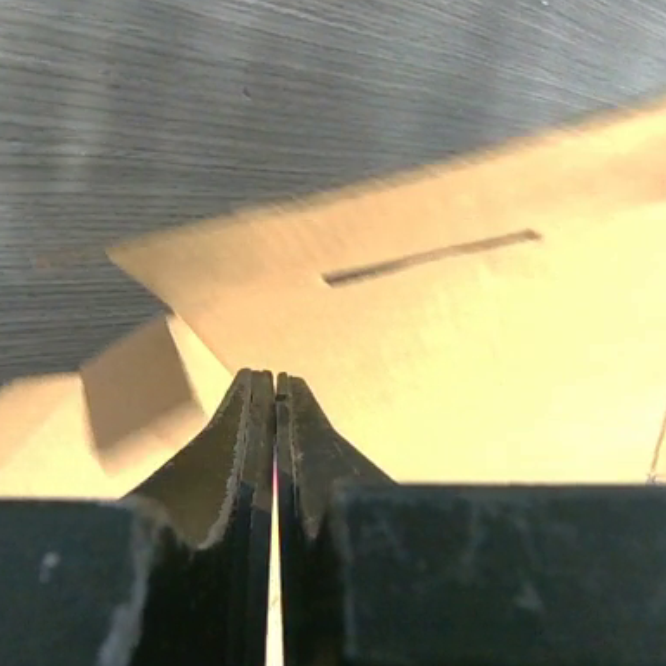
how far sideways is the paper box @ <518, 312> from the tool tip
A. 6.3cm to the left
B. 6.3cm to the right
B

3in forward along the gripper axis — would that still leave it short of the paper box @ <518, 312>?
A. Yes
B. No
B

